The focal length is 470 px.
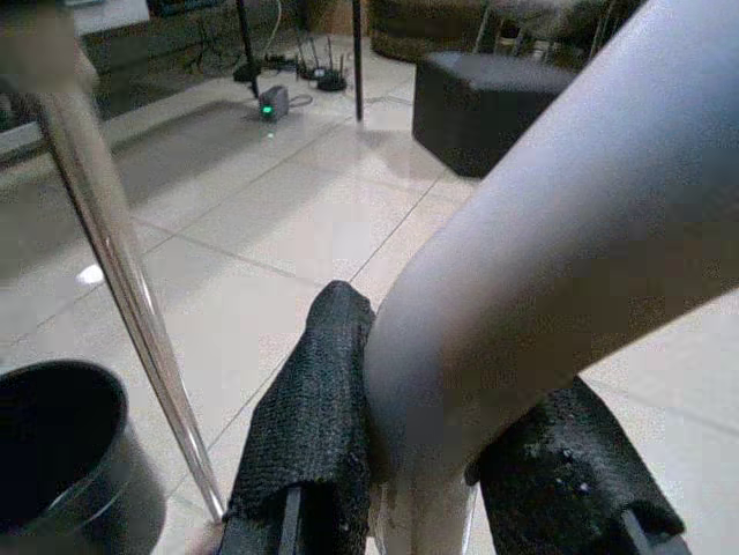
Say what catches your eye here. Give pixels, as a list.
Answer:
- dustpan handle [543,278]

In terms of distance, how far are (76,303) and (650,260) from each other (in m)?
1.26

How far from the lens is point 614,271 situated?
0.06 meters

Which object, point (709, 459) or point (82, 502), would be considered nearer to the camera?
point (82, 502)

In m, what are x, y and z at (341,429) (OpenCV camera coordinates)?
(-0.003, 0.018, 0.057)

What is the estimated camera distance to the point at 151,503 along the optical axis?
67.5 cm

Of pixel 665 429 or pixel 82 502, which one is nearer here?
pixel 82 502

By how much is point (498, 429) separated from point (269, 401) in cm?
3.1

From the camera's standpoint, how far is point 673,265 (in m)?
0.06

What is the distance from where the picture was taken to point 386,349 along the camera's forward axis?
6.2 centimetres

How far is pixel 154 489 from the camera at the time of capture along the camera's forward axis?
688mm

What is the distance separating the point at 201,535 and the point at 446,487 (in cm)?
77.8

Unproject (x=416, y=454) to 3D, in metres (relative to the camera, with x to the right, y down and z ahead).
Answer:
(0.007, 0.024, 0.065)

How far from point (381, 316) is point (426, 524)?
0.04 m

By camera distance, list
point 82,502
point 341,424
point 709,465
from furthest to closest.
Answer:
point 709,465 > point 82,502 > point 341,424

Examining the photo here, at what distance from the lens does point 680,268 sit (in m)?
0.06

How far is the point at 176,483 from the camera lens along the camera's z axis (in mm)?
765

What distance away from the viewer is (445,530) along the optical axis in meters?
0.08
